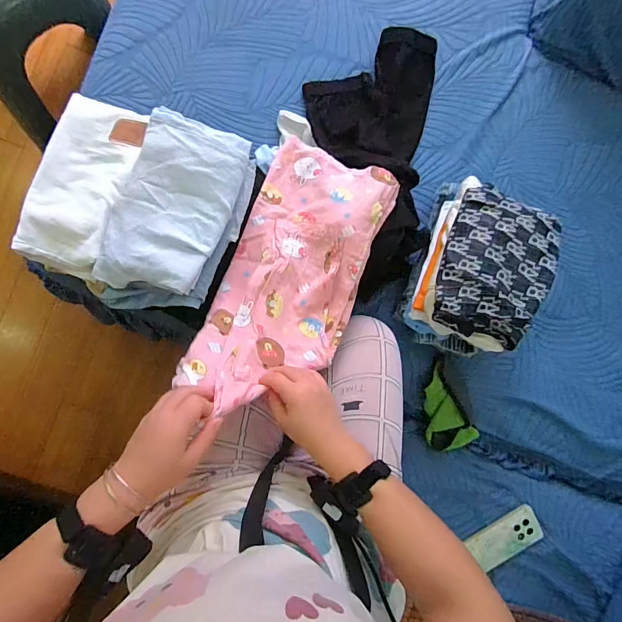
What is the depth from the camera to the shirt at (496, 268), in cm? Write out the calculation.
Opposite edges: (517, 201), (466, 337)
Real size parallel to the image plane ~ 22.7 cm
Apparent size = sqrt((517 - 466)**2 + (337 - 201)**2) = 145 px
Focal length ~ 380 px
Distance from the camera = focal length * real size / apparent size = 380 * 22.7 / 145 = 59.5 cm
